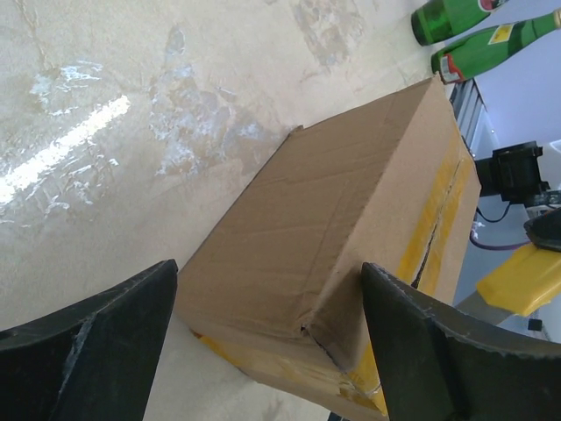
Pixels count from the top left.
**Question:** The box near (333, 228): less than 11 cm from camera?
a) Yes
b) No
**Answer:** b) No

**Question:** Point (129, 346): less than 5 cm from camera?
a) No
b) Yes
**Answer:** a) No

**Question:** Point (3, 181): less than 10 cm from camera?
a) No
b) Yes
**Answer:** a) No

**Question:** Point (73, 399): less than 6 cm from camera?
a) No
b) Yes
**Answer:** a) No

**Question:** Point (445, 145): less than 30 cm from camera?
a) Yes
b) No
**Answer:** a) Yes

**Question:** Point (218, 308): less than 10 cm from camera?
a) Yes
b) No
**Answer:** b) No

